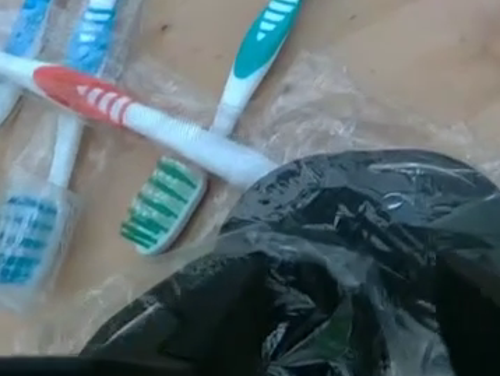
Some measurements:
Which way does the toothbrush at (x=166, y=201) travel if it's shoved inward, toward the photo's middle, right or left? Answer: right
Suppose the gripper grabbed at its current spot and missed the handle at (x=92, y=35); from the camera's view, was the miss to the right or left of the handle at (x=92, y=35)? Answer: right
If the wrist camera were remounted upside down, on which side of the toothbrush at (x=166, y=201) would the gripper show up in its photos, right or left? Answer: left
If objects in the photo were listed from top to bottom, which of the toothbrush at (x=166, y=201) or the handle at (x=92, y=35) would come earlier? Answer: the handle
